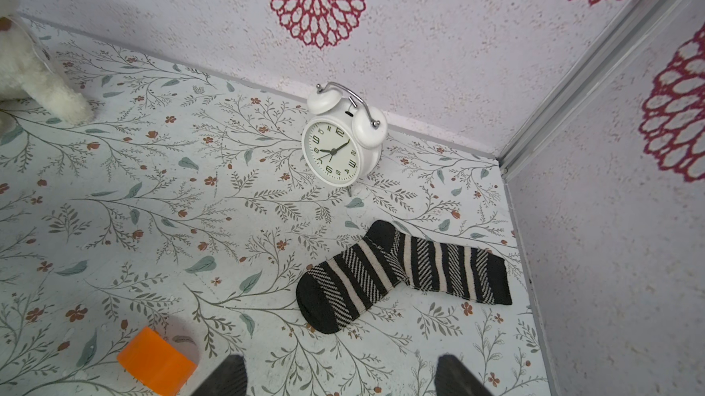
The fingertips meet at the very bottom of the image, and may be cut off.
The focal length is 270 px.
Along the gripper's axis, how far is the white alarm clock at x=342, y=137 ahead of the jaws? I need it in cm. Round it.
About 31cm
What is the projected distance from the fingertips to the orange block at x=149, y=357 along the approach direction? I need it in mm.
About 99mm
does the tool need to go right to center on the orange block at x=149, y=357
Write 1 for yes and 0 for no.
0
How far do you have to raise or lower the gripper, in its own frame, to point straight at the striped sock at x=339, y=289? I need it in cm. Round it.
Down by 14cm
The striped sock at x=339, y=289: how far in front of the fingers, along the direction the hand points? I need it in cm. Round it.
About 20cm
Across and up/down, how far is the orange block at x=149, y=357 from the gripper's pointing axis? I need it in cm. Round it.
Left by 17cm; down by 12cm
